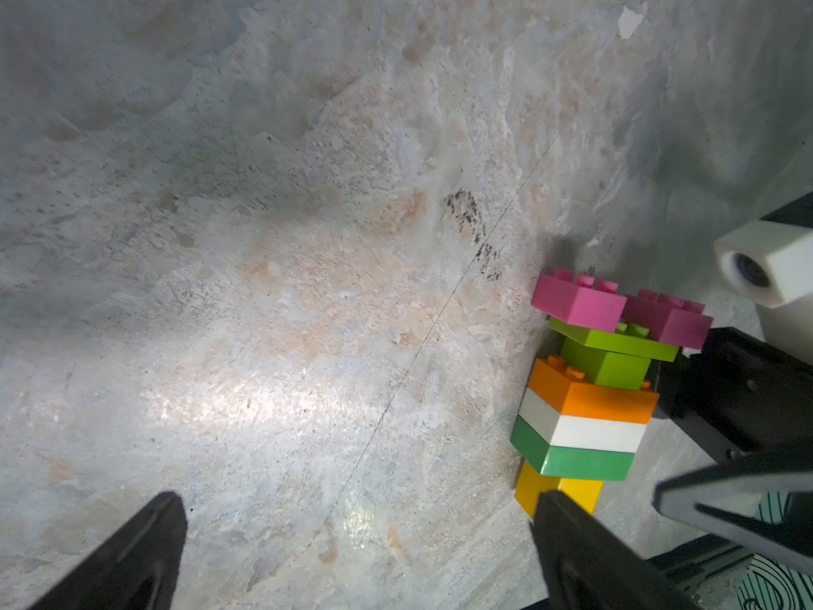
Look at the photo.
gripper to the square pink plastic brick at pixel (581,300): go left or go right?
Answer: right
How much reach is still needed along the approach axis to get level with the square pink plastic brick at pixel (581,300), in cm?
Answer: 11.2 centimetres
